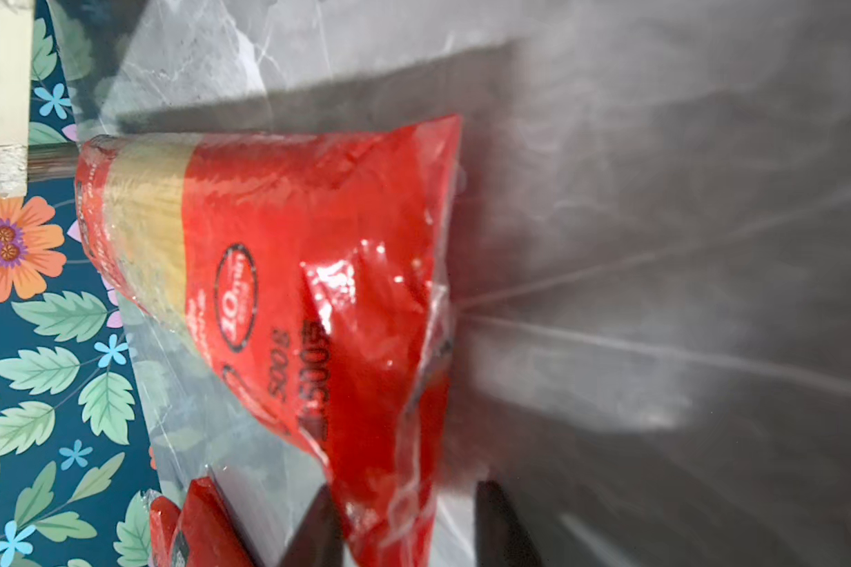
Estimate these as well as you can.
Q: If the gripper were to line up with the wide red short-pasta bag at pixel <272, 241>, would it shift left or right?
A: left
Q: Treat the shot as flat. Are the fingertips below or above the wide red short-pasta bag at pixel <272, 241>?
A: below
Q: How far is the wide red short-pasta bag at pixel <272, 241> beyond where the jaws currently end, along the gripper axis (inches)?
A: approx. 0.7 inches
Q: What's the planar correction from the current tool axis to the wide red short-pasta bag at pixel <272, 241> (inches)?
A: 1.0 inches left, 1.9 inches up
